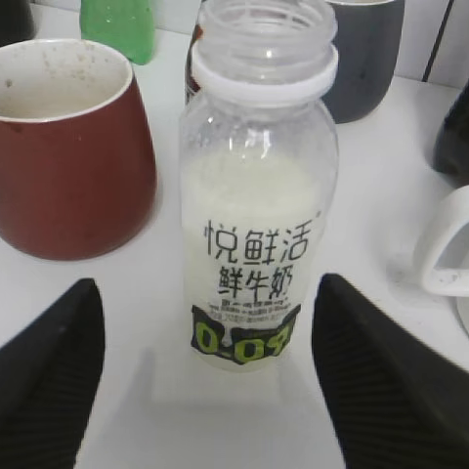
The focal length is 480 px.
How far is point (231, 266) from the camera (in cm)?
15.3
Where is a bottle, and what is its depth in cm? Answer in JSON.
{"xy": [117, 23], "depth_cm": 37.3}
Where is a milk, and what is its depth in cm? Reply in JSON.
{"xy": [251, 204], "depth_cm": 13.8}
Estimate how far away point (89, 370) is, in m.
0.11
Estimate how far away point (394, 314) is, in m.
0.22
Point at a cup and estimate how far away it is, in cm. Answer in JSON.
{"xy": [56, 158], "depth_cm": 19.7}
